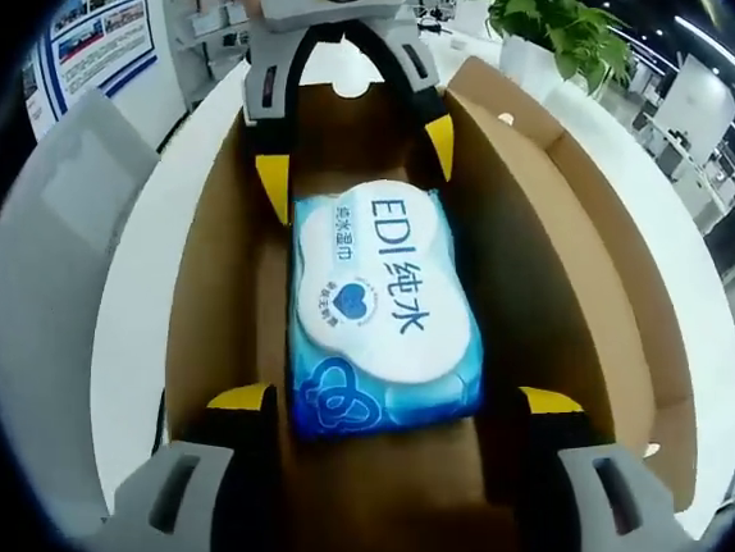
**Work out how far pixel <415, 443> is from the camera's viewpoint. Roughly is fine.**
13 cm

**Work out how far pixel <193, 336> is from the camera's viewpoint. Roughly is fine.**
9 cm

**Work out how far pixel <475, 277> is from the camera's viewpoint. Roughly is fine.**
16 cm

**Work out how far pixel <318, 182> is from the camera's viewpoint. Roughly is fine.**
22 cm

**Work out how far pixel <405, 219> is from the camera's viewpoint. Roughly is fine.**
13 cm

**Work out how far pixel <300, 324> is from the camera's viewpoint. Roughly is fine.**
11 cm

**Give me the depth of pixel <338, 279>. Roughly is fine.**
12 cm

